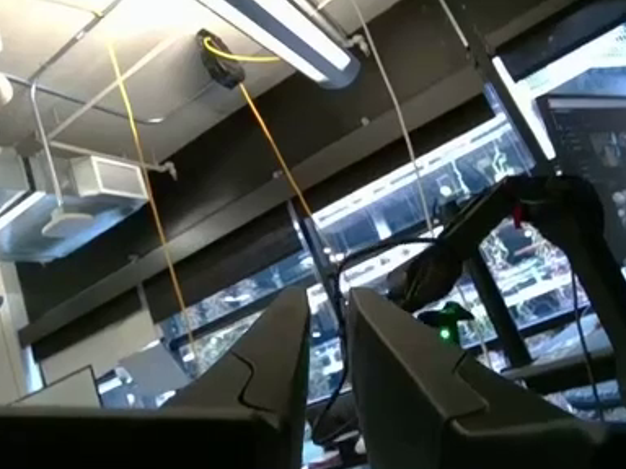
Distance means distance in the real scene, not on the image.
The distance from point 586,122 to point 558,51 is 7.2 ft.
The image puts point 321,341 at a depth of 12.2 ft.
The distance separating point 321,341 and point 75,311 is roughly 6.6 ft.
